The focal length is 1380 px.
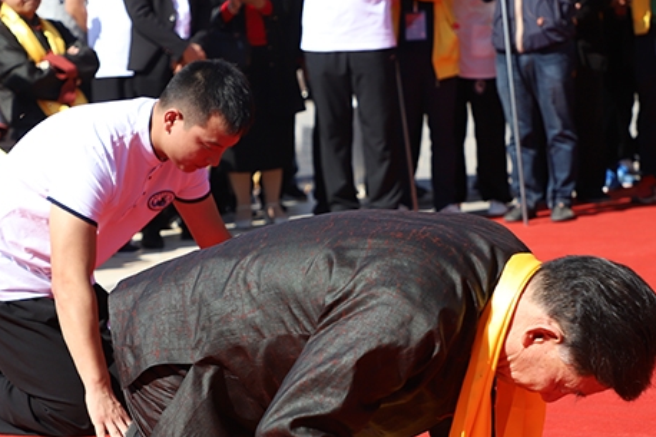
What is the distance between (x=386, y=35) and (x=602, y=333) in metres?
5.62

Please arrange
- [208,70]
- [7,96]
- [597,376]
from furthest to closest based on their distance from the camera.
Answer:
[7,96] → [208,70] → [597,376]

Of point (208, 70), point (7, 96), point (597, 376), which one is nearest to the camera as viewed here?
point (597, 376)

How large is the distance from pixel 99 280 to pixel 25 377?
263 centimetres

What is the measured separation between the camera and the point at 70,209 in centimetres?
351

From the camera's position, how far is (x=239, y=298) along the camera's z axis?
8.32ft

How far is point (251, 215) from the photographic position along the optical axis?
8.46 metres

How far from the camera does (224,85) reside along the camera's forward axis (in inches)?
136

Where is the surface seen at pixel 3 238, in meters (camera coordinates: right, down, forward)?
(-0.94, 0.06, 4.06)

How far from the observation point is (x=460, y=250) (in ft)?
7.90

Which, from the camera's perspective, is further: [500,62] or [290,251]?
[500,62]

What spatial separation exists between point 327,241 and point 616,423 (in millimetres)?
1661

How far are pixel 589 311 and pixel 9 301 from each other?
7.44 ft

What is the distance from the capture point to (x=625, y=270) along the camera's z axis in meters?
2.32

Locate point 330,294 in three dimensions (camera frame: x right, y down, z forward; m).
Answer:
(0.00, 0.13, 2.39)

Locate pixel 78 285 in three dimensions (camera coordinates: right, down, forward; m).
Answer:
(-0.61, 0.17, 3.41)

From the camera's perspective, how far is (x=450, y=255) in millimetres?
2382

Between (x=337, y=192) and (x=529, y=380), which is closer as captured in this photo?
(x=529, y=380)

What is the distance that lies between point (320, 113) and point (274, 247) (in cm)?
550

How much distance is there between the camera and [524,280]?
7.74 feet

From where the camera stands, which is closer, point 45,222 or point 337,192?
point 45,222

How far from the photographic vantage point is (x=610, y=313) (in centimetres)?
225

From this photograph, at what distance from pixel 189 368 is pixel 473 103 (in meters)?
6.29
